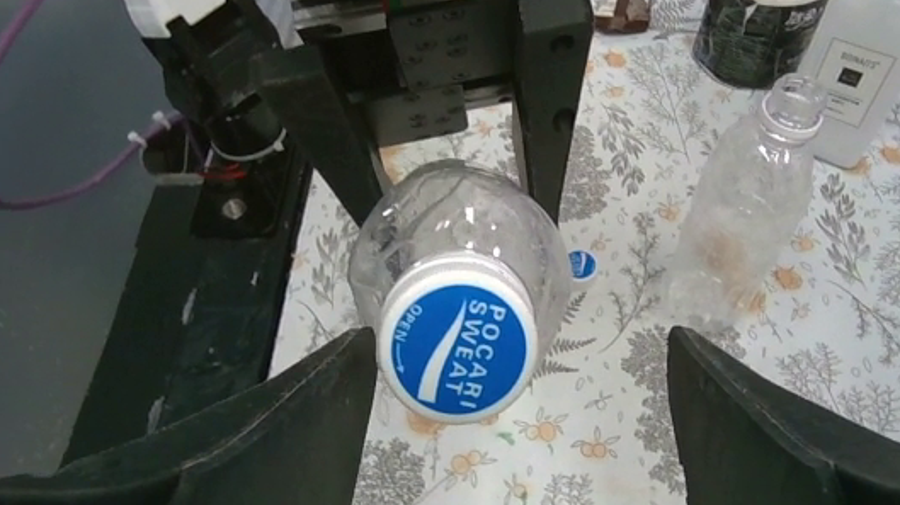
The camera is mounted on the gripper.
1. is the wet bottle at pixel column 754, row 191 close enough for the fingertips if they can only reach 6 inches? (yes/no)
No.
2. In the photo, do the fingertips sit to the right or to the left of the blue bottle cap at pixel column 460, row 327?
right
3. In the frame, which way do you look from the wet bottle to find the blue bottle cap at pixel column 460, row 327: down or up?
down
